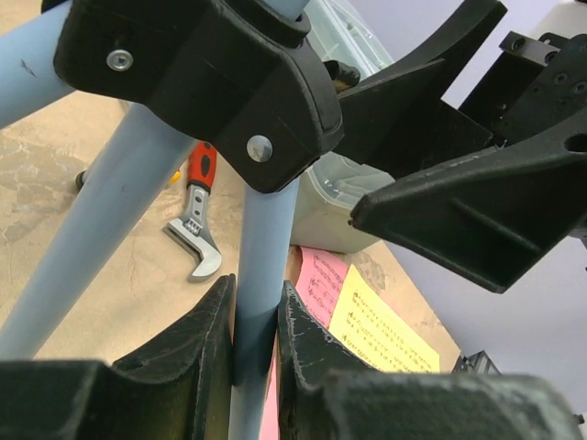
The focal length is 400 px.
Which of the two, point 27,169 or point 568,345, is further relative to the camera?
point 568,345

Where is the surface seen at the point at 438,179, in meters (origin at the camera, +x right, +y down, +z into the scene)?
(0.051, -0.014, 0.140)

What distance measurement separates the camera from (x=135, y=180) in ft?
0.357

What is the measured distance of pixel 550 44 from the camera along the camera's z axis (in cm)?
19.5

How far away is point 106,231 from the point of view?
0.116 metres

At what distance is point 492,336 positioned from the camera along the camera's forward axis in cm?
71.2

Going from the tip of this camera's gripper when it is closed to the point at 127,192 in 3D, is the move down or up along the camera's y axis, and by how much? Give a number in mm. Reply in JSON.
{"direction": "up", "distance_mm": 33}

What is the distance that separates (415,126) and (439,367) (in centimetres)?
50.3

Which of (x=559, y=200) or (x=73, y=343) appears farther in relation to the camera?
(x=73, y=343)

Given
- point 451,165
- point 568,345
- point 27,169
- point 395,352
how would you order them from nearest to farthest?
point 451,165 < point 27,169 < point 395,352 < point 568,345

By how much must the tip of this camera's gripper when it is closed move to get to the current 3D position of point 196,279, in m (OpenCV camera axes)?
(-0.081, 0.033, 0.234)

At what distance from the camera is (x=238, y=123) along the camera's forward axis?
0.313 feet

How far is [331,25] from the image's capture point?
49.2cm

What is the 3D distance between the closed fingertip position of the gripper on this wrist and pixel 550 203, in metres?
0.119

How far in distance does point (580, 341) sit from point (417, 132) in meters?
0.619

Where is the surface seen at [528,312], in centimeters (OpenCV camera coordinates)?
(39.3, 15.4, 67.4)

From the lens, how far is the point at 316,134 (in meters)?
0.092

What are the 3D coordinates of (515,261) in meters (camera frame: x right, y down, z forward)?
(0.091, 0.017, 0.166)

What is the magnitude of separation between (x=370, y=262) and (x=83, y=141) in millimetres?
450

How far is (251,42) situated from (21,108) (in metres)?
0.058

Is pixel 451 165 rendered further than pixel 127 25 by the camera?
Yes

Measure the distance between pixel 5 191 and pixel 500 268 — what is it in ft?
1.149

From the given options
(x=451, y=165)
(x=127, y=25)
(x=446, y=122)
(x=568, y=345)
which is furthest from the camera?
(x=568, y=345)

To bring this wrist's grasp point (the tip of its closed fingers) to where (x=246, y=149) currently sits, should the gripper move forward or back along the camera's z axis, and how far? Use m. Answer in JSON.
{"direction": "back", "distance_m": 0.050}

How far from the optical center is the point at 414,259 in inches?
30.05

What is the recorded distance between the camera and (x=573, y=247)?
2.053 ft

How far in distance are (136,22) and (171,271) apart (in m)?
0.316
